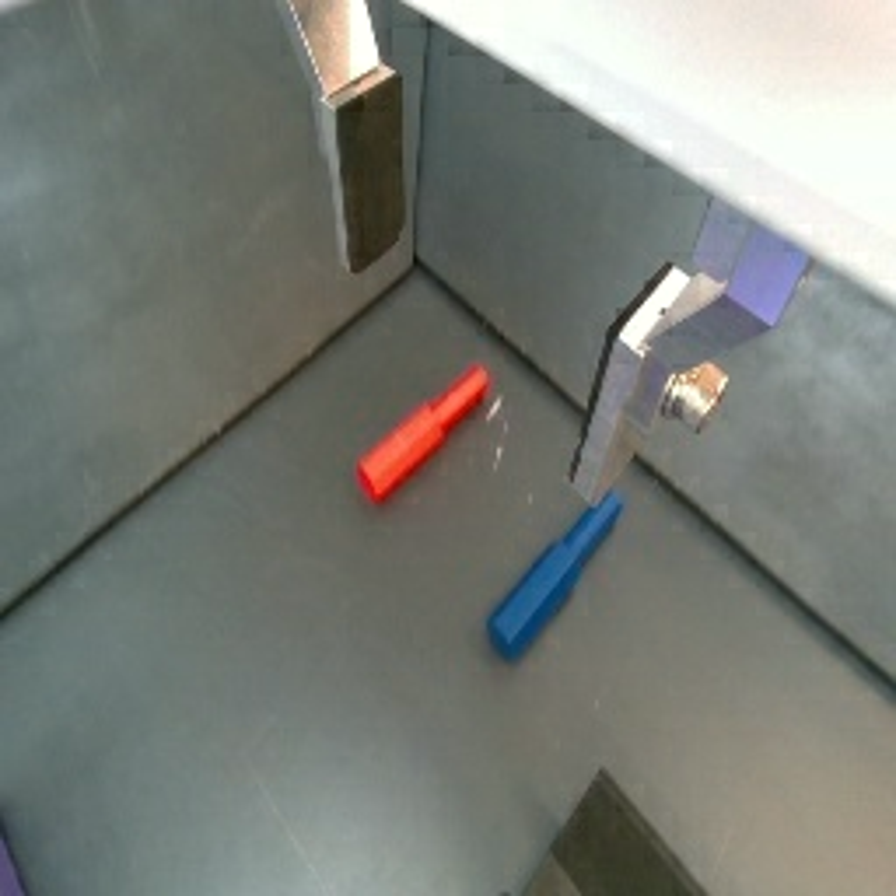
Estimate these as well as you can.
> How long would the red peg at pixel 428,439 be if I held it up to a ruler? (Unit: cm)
10.2 centimetres
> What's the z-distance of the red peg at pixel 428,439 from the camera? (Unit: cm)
34.8 centimetres
